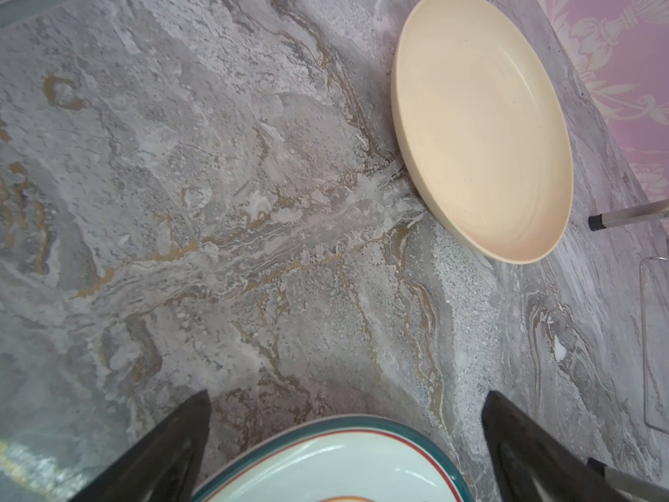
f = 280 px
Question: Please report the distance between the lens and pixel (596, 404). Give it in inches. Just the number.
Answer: 10.3

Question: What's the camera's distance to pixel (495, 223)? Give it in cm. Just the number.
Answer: 22.4

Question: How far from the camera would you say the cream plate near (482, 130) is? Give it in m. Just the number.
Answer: 0.237

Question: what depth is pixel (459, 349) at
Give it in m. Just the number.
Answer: 0.197

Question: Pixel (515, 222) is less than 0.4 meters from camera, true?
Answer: Yes.

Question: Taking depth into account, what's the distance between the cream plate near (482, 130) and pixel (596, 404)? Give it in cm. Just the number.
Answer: 26.9

